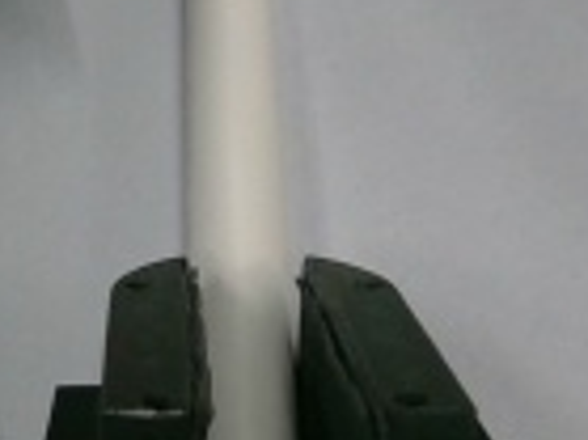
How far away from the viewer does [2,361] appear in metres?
0.12

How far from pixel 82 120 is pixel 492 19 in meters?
0.06

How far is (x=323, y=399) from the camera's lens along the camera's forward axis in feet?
0.27

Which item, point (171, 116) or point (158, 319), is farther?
point (171, 116)

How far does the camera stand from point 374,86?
0.450 feet

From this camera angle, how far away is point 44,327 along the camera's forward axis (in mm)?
118

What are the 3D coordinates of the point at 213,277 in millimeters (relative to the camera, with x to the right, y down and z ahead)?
(-9, 6, 99)

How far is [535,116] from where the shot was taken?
0.13 metres

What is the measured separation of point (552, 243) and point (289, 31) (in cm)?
5.0

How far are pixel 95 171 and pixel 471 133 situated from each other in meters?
0.05

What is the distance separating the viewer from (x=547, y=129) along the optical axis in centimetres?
13.3

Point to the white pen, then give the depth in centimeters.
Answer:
(230, 44), 13.3 centimeters

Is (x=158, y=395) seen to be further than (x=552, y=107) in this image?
No

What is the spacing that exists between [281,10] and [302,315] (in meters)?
0.07

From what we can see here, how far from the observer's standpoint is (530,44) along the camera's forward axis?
140 millimetres

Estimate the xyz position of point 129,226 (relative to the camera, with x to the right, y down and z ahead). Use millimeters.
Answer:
(-23, 1, 125)

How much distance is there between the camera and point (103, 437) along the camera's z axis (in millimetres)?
69
